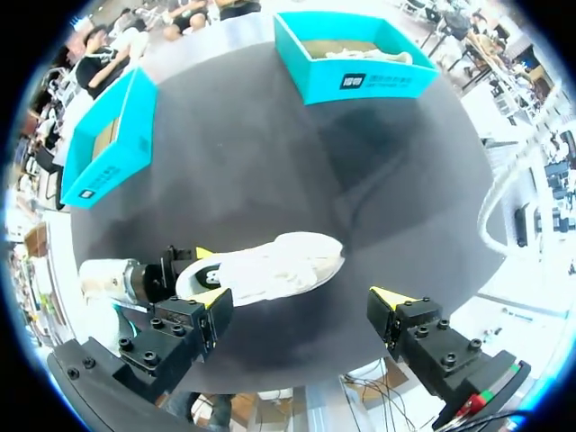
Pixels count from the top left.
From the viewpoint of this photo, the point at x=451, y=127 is 41 cm away.
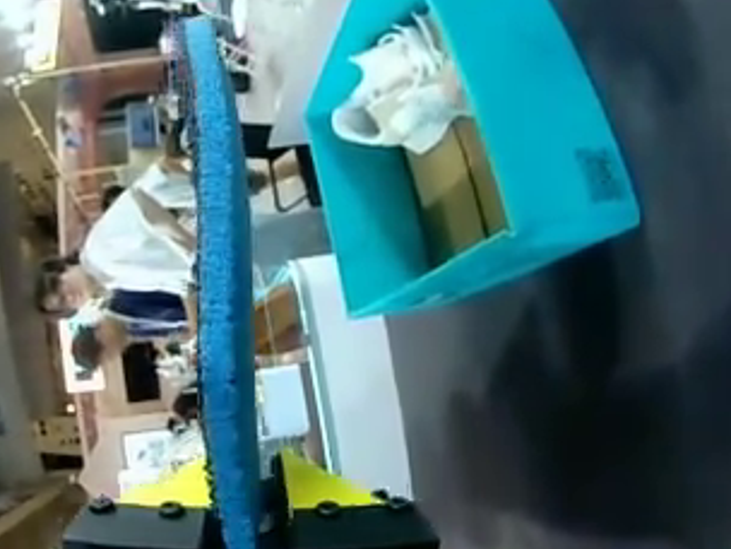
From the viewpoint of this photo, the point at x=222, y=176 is 9 cm away.
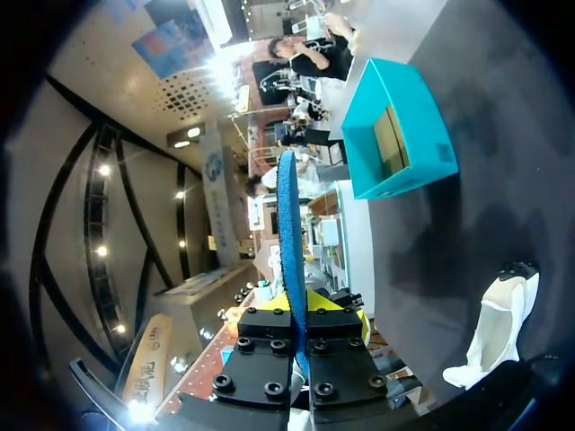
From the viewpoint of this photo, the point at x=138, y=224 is 367 cm away.
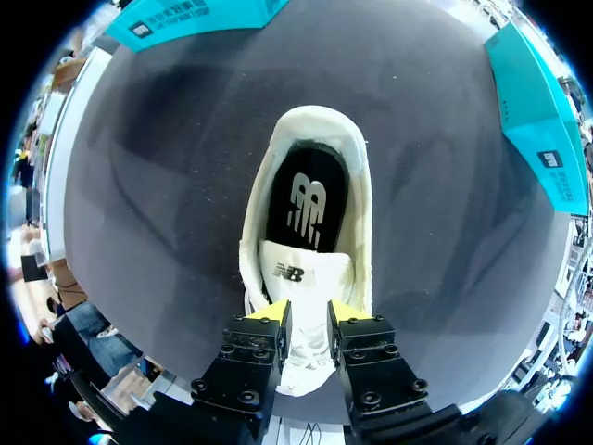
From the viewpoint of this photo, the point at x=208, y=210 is 20 cm away.
